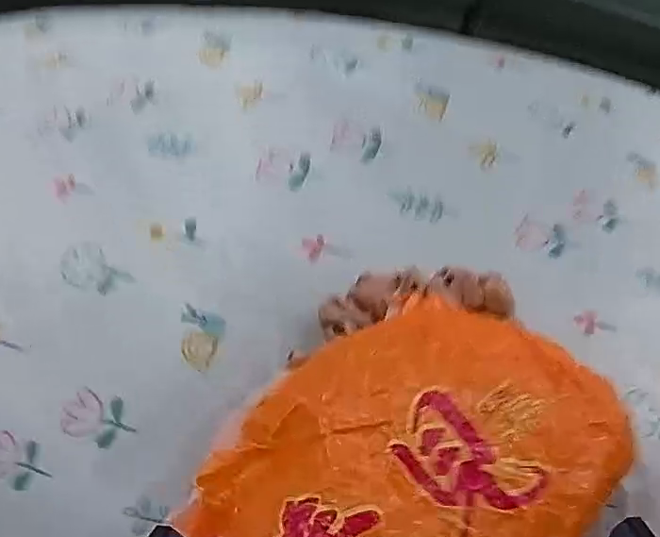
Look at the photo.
The camera sees the surface at (x=31, y=476) at a depth of 0.150 metres.
The camera sees the surface at (x=156, y=483) at a depth of 0.153 metres.
The camera sees the surface at (x=80, y=328) at a depth of 0.176 metres.
